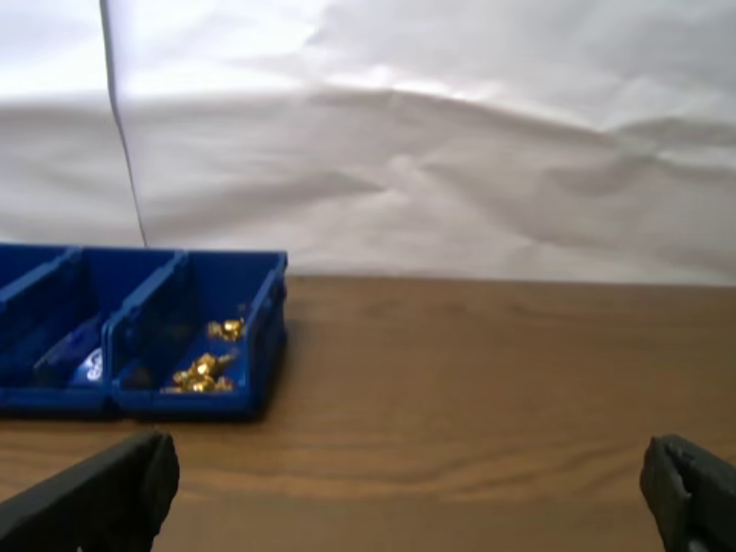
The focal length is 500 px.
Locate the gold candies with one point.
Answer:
[206,368]

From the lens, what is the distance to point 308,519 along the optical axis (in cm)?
31.2

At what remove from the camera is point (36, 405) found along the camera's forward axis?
1.252 feet

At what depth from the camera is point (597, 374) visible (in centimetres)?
44.6

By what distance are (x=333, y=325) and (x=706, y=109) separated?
0.477m

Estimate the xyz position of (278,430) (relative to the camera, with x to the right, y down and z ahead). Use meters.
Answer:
(-0.067, 0.117, 0.386)

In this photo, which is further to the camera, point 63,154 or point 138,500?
point 63,154

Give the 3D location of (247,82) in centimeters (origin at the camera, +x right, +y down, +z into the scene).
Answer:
(-12.5, -20.5, 54.4)

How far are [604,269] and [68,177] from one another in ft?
2.134

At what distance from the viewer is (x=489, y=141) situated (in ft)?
1.823

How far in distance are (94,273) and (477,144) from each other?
41.5 cm

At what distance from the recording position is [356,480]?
339 mm

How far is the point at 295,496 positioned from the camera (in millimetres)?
329

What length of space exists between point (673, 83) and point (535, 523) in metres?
0.485

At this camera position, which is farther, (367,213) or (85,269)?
(367,213)

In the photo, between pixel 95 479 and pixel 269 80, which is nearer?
pixel 95 479

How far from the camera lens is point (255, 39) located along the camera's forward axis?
0.529m

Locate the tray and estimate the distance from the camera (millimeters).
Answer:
(189, 402), 375 millimeters

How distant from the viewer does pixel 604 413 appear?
0.397m
